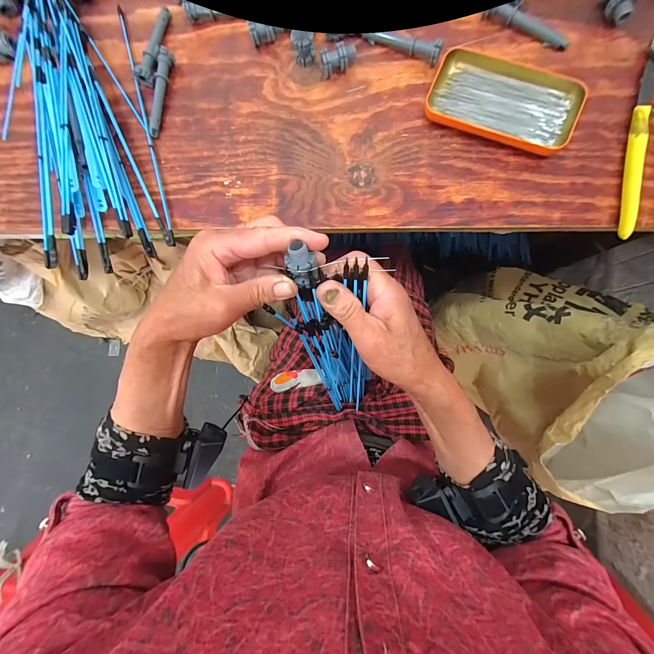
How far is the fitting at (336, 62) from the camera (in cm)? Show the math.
Edge pixels: (321, 65), (356, 51)
Real size ≈ 4.1 cm
Size in pixels = sqrt((356 - 321)^2 + (65 - 51)^2) = 38 px
Focal length ≈ 310 px
Distance = focal length * real size / size in pixels = 310 * 4.1 / 38 = 33.4 cm
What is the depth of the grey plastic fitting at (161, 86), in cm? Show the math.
Edge pixels: (168, 49), (152, 138)
Real size ≈ 10.4 cm
Size in pixels = sqrt((168 - 152)^2 + (138 - 49)^2) = 90 px
Distance = focal length * real size / size in pixels = 310 * 10.4 / 90 = 35.8 cm
